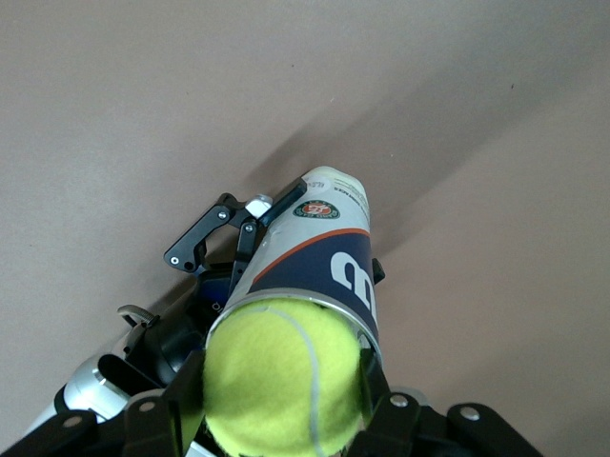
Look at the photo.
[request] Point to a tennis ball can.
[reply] (315, 257)
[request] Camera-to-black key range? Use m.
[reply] No black key in view.
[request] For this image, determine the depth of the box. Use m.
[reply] No box in this image.
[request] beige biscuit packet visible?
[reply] No.
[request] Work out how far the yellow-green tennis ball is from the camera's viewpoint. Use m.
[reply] ~0.124 m.
